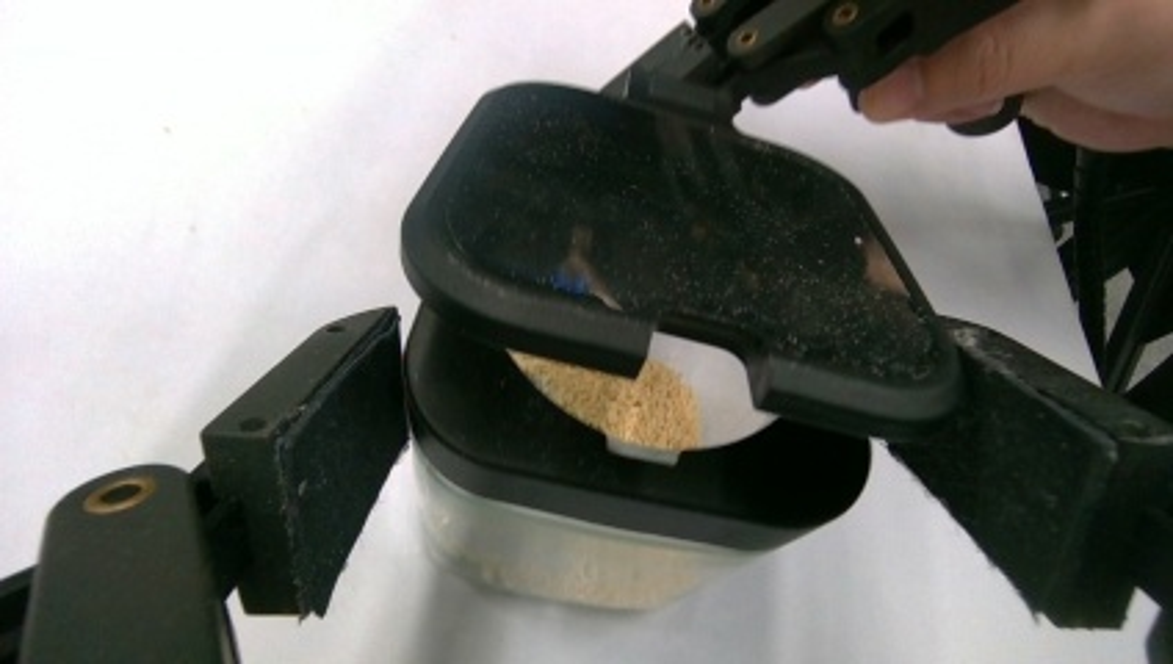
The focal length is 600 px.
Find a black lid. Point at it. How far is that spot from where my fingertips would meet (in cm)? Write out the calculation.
Where the fingertips would meet: pixel (639, 342), depth ~ 11.2 cm
Black lid: pixel (748, 493), depth ~ 8.7 cm
Forward = object depth - fingertip depth = 8.7 - 11.2 = -2.5 cm
Right of the fingertips ~ 1.4 cm
Down from the fingertips ~ 2.2 cm
Total distance = sqrt(forward**2 + right**2 + down**2) = sqrt((-2.5)**2 + 1.4**2 + 2.2**2) = 3.6 cm
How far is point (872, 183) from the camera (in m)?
0.270
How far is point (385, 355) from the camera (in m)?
0.091
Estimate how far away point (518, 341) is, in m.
0.067
